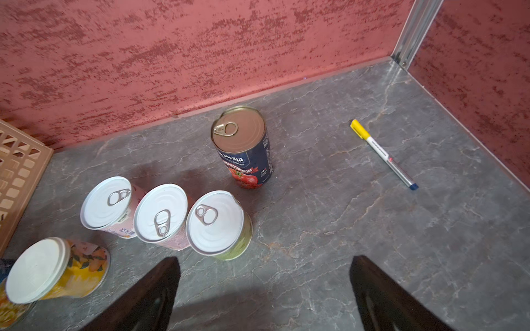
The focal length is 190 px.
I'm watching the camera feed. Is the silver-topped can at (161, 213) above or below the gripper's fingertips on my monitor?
The silver-topped can at (161, 213) appears above the gripper's fingertips in the photo.
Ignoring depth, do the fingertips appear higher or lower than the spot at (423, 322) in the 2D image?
The fingertips are higher in the 2D image.
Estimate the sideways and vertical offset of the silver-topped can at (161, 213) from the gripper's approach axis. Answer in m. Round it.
Move the gripper 0.14 meters to the left and 0.08 meters down.
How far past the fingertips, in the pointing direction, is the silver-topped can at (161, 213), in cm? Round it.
The silver-topped can at (161, 213) is 13 centimeters ahead.
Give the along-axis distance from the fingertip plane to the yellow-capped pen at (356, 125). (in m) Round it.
0.27 meters along the approach axis.
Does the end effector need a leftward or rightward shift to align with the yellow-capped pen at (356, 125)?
From what I can see, right.
